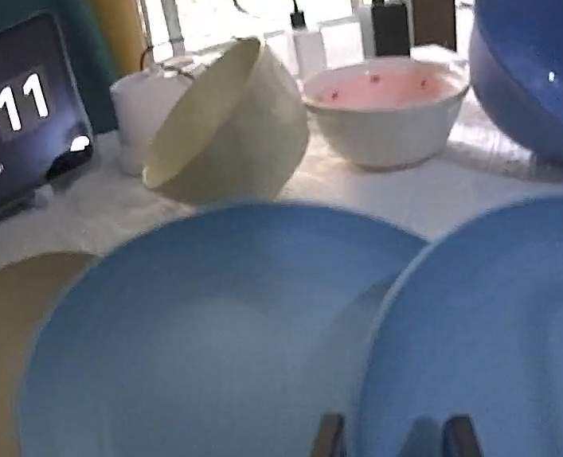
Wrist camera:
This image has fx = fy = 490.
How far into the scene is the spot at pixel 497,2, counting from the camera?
28.9 centimetres
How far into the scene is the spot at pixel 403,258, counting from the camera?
21.2 centimetres
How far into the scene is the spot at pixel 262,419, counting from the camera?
16.6 centimetres
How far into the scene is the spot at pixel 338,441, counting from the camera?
9.9 centimetres
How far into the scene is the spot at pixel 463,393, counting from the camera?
12.7 centimetres
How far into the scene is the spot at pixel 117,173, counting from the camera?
43.5 centimetres
